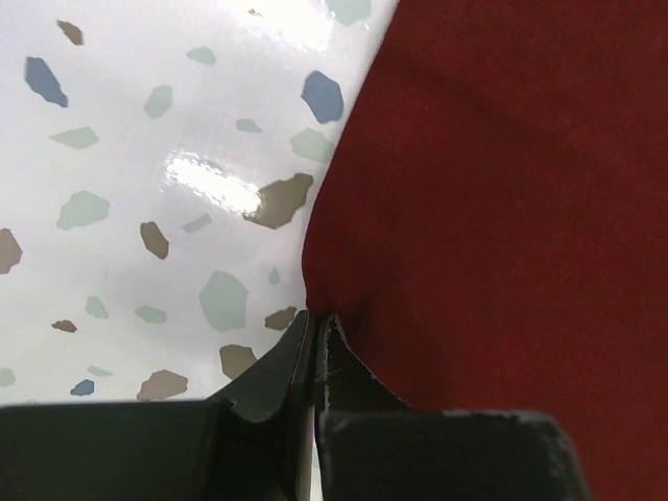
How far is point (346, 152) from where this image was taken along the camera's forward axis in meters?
0.132

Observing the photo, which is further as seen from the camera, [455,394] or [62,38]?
[455,394]

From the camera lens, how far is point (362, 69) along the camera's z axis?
0.125m

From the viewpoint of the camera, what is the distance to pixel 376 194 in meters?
0.136

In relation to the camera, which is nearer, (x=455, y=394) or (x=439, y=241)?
(x=439, y=241)

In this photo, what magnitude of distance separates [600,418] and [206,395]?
161 mm

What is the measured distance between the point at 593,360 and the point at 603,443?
0.134 feet

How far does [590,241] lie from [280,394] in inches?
4.88

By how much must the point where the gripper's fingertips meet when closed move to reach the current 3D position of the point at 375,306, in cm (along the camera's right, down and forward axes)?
(2.1, -0.5, 0.2)

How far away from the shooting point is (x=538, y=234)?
0.142 meters

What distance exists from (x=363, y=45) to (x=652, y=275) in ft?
0.430

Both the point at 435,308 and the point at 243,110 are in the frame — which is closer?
the point at 243,110

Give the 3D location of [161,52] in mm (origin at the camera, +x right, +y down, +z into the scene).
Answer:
(-55, -62, 123)

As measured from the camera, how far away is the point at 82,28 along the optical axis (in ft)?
0.397

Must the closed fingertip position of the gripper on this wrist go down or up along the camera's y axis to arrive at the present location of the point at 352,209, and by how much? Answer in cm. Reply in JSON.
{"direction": "up", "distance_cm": 3.9}

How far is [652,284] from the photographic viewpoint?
148 mm

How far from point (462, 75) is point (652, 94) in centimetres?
6.1

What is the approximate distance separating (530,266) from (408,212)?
5.0cm

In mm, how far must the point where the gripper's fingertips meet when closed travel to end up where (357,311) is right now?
15

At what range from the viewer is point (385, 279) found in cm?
14.6

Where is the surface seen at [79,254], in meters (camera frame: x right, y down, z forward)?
(-0.093, 0.000, 0.143)

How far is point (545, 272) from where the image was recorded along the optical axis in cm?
14.7

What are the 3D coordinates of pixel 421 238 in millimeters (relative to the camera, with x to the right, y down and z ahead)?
(28, -5, 141)

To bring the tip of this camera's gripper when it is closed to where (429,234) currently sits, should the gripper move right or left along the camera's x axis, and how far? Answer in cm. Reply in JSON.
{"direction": "right", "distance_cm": 3.9}

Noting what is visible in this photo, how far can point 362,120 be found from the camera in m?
0.129
